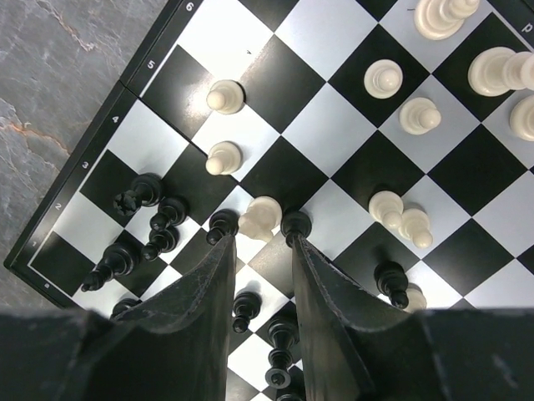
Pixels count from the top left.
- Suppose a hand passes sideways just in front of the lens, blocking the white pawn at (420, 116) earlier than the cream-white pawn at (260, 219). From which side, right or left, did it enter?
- right
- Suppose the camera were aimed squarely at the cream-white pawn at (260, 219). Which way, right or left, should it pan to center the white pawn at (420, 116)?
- right
